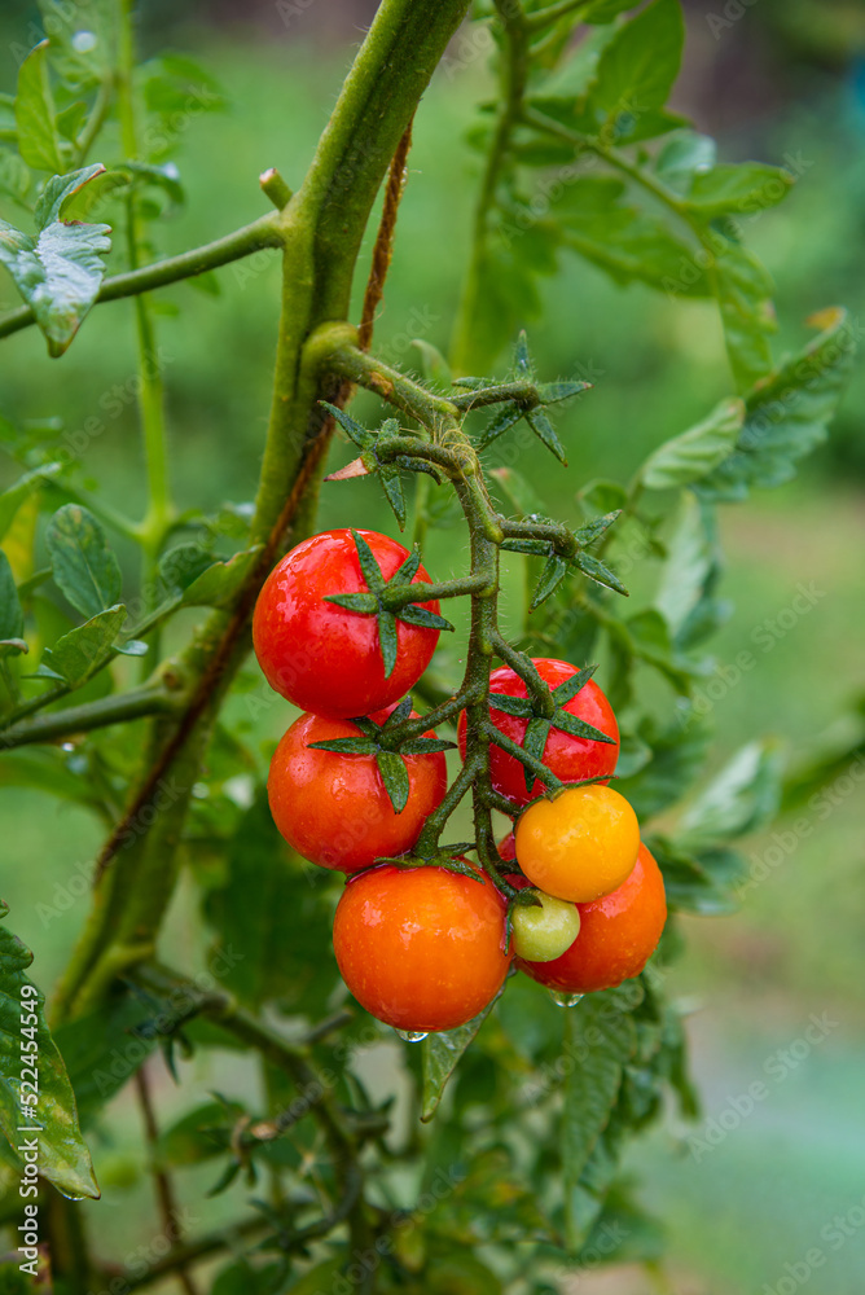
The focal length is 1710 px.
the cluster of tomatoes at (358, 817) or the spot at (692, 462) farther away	The spot at (692, 462).
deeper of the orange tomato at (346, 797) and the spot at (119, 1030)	The spot at (119, 1030).
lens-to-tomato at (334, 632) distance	31.8 cm.
